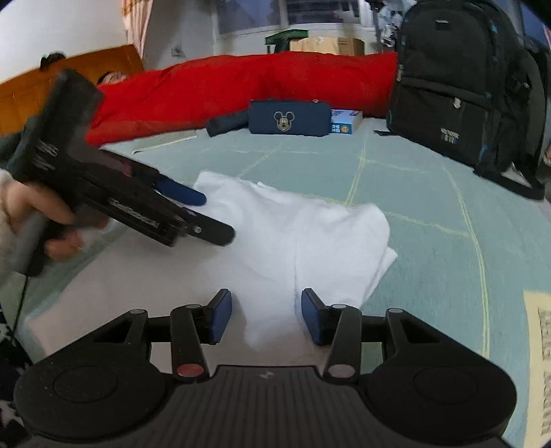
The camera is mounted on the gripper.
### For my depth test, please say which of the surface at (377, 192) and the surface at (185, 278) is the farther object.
The surface at (377, 192)

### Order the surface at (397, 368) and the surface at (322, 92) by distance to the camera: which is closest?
The surface at (397, 368)

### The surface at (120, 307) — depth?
0.147 metres

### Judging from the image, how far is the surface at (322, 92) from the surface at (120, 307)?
0.677 metres

